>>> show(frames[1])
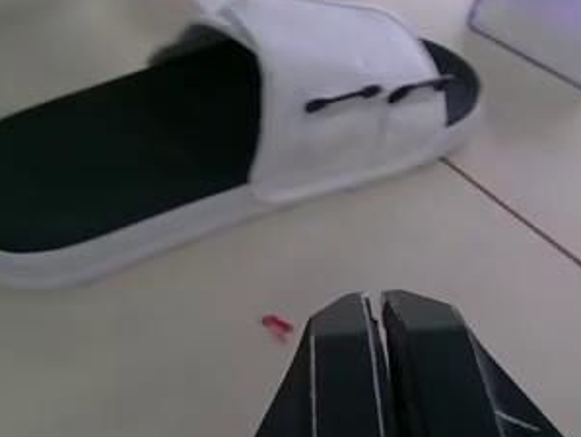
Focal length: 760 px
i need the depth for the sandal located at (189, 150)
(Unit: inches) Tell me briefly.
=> Maybe 12.1 in.
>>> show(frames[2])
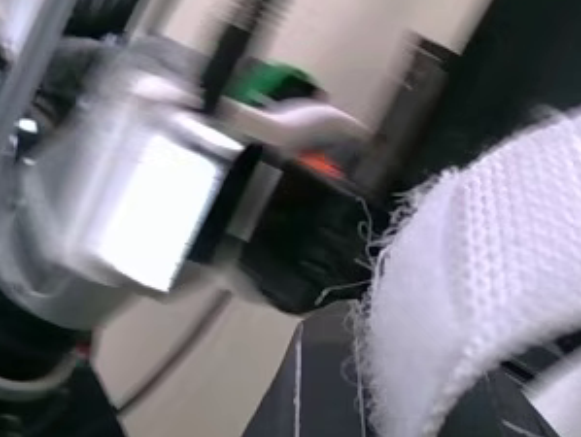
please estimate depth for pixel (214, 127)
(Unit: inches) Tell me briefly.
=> Pixel (214, 127) sits about 6.8 in away.
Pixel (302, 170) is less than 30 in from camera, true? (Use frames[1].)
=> Yes.
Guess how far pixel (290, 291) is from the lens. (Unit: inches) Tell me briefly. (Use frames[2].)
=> About 7.6 in from the camera.
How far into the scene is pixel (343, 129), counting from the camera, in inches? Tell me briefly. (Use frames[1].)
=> It's 12.3 in away.
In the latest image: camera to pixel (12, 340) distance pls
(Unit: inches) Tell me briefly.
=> I'd say 11.6 in.
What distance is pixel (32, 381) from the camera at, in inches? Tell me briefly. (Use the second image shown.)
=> It's about 12.4 in away.
